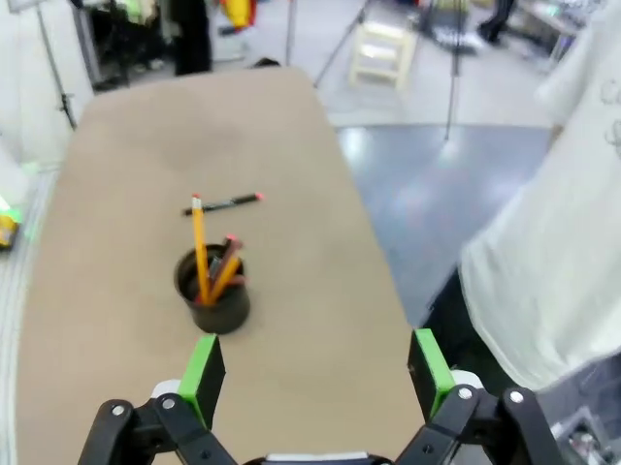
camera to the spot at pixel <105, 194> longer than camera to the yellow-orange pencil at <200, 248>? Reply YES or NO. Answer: YES.
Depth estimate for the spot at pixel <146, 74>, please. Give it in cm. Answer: Approximately 247.0 cm.
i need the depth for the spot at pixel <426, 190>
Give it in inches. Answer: 78.8 in or so.
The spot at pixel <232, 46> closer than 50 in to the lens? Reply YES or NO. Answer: NO.
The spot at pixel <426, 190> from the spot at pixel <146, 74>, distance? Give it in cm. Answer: 236.4 cm
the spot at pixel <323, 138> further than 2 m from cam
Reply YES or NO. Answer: NO.
